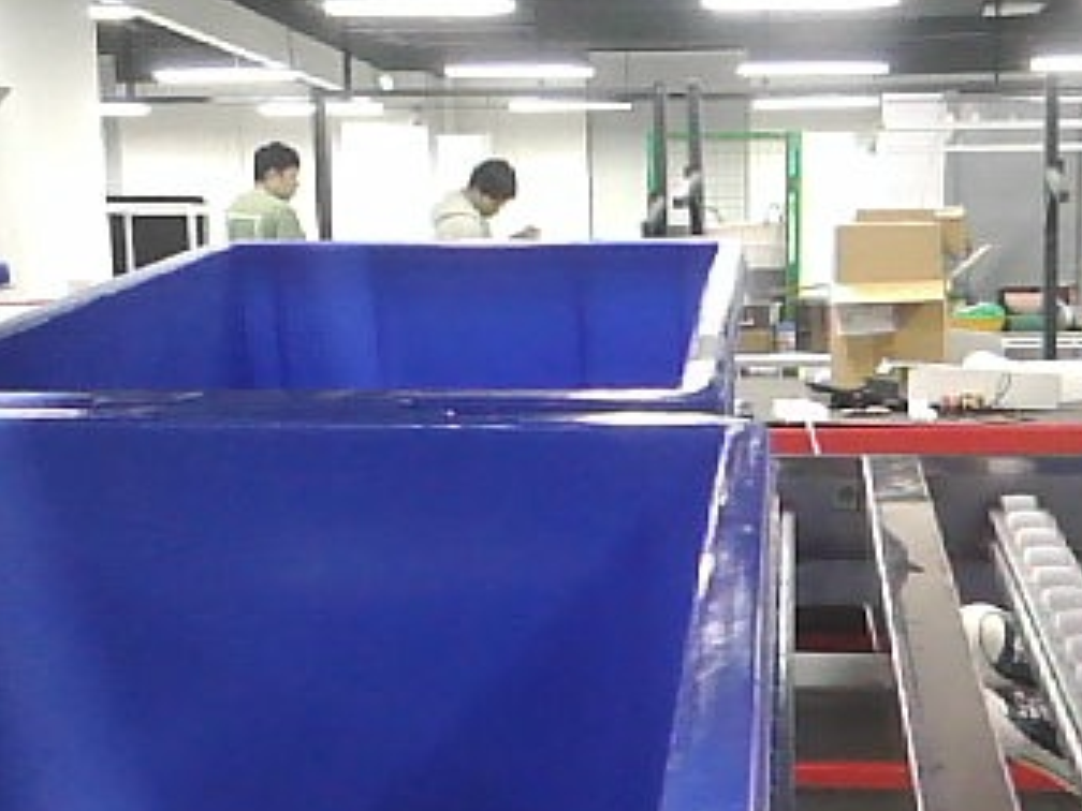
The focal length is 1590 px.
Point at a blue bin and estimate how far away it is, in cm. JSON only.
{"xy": [584, 323], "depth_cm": 102.1}
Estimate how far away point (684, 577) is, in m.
0.596
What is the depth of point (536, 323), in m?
1.022
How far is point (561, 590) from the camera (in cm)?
60.1
